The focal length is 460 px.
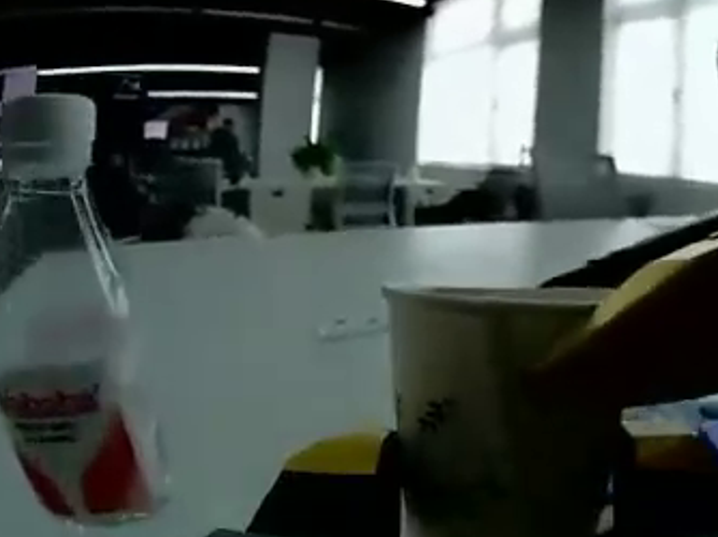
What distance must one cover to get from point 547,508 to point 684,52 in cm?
286.9

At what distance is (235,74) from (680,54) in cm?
513.6

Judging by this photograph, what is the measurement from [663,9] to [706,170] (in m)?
1.08

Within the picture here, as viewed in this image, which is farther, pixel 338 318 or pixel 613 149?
pixel 613 149

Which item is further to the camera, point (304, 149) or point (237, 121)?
point (237, 121)

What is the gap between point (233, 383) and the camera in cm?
33.1

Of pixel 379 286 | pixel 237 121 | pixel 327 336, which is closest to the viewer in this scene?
pixel 327 336

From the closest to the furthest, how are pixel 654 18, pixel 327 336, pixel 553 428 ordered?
pixel 553 428 → pixel 327 336 → pixel 654 18

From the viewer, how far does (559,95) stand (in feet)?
9.34

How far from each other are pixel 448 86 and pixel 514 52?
0.93m

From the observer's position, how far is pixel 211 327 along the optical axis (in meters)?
0.44

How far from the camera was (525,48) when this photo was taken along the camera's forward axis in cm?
313.6

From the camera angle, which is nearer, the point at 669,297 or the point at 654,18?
the point at 669,297

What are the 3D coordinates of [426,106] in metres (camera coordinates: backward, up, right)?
(-4.436, 1.653, 0.642)

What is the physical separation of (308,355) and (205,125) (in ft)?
18.90

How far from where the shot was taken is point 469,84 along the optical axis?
3818mm

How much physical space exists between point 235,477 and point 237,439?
0.125ft

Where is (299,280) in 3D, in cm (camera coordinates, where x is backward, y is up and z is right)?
(-62.3, -1.6, -8.2)

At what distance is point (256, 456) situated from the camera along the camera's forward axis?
0.796ft

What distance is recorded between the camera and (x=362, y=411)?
29.2 cm

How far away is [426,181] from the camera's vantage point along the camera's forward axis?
134.65 inches

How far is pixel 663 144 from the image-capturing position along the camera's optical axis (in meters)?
2.18

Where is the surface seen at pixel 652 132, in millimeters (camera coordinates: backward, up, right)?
(-2231, 826, 1718)
